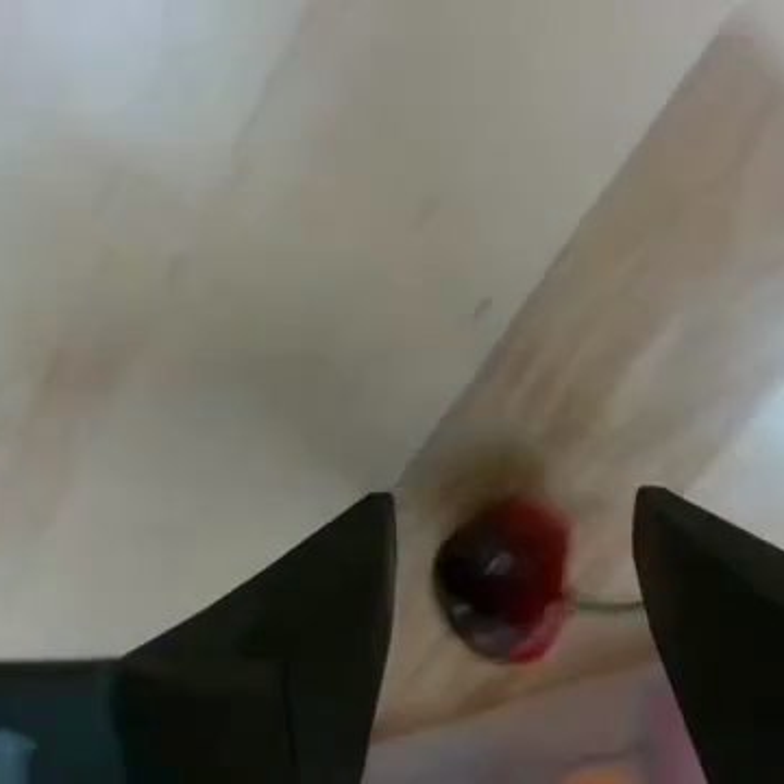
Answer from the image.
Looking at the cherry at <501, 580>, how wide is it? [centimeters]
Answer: 2.3 cm
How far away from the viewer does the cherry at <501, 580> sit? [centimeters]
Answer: 11.9 cm
